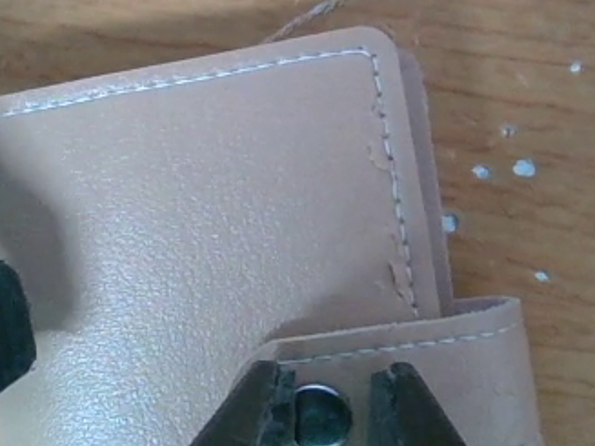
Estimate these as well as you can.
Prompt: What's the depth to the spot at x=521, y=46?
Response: 10.7cm

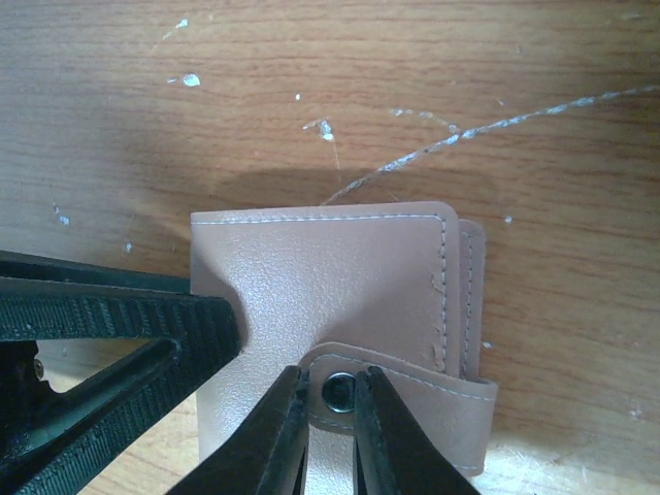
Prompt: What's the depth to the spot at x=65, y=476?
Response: 8.4cm

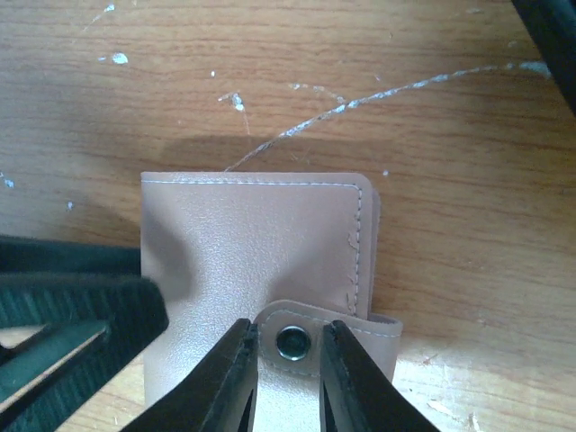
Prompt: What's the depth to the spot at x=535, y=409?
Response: 10.6cm

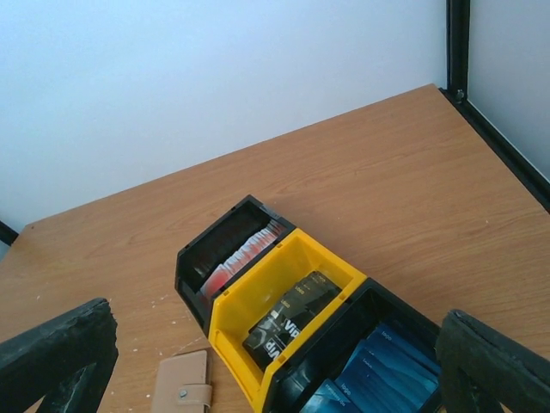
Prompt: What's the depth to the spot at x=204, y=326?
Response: 43.7cm

